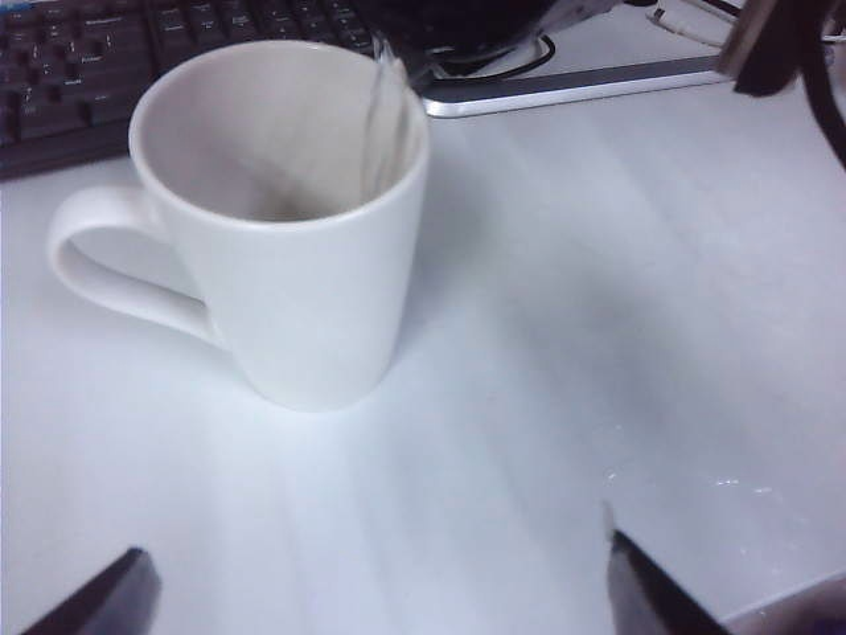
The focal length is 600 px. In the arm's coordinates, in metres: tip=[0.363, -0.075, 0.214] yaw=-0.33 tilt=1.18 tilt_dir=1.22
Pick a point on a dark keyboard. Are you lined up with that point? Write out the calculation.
Dark keyboard: pixel (81, 66)
Spot straight below the gripper: below the picture
Error right in the picture ≈ -0.183 m
Error up in the picture ≈ 0.282 m
Picture right, in the arm's axes = (cos(yaw), sin(yaw)) = (cos(-0.33), sin(-0.33)) = (0.946, -0.324)
Picture up, in the arm's axes = (-sin(yaw), cos(yaw)) = (0.324, 0.946)
Move = error right × picture right + error up × picture up = -0.183 × (0.946, -0.324) + 0.282 × (0.324, 0.946) = (-0.082, 0.326) m
Goal = tip + move = (0.363, -0.075) + (-0.082, 0.326) = (0.281, 0.251) m
Distance to move = √((-0.082)² + 0.326²) = 0.336 m
Lined up (within 0.02 m)? 0.336 ≥ 0.02, so no
